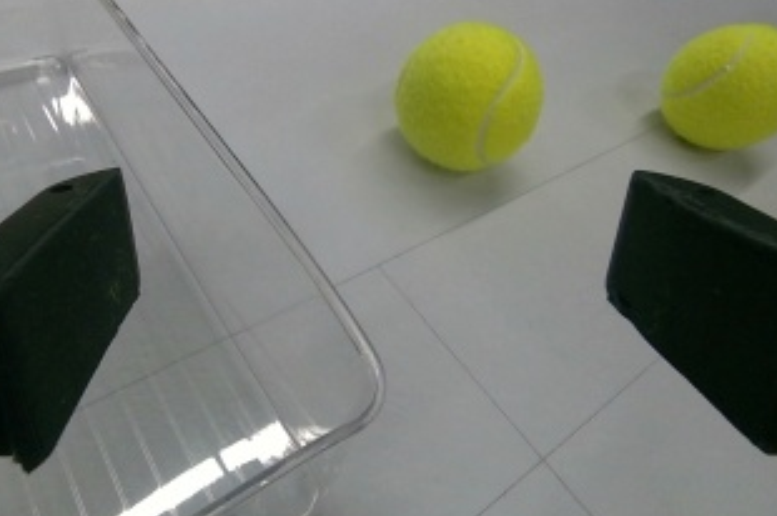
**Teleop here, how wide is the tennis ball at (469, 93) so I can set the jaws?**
6.2 cm

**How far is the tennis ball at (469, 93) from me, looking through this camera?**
22.1 cm

